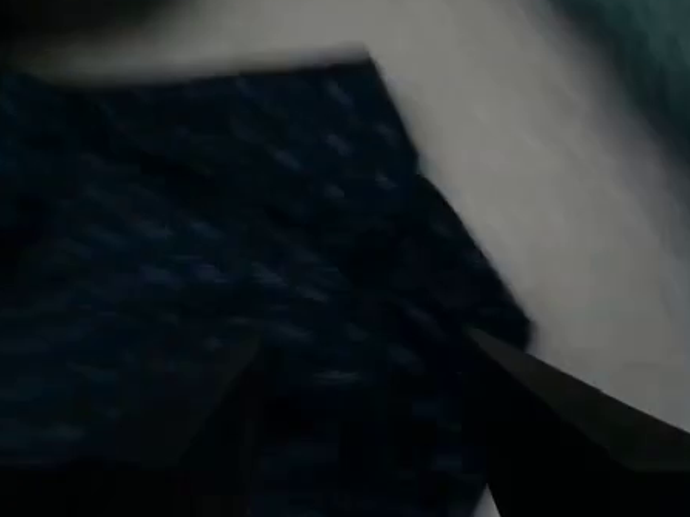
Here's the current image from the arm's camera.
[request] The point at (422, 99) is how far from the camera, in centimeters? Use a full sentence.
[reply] From the lens, the point at (422, 99) is about 20.0 cm away.
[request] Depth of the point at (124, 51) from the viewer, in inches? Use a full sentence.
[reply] From the viewpoint of this photo, the point at (124, 51) is 9.9 in away.
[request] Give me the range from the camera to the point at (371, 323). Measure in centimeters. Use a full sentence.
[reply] The point at (371, 323) sits 18.6 cm from the camera.
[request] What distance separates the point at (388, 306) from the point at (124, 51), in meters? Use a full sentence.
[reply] The point at (388, 306) and the point at (124, 51) sit about 0.192 m from each other.
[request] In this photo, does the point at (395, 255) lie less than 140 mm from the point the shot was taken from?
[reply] no
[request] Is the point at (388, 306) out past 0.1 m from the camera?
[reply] yes
